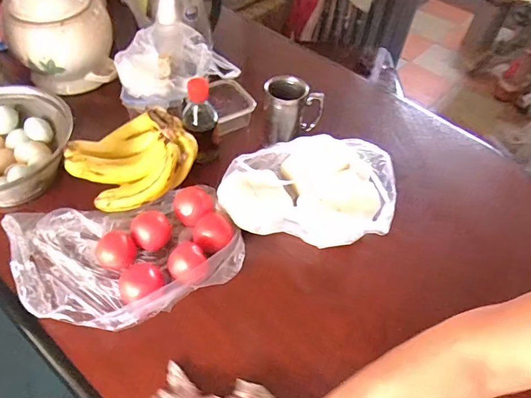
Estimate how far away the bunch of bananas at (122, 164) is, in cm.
63.0
